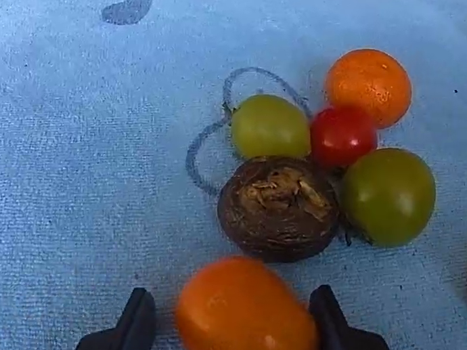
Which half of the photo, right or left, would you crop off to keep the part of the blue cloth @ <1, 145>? right
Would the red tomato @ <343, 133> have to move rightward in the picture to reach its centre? no
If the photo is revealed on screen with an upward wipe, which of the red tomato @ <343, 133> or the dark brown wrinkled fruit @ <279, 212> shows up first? the dark brown wrinkled fruit
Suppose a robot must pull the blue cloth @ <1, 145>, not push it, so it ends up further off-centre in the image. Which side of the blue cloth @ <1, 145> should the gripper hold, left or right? left
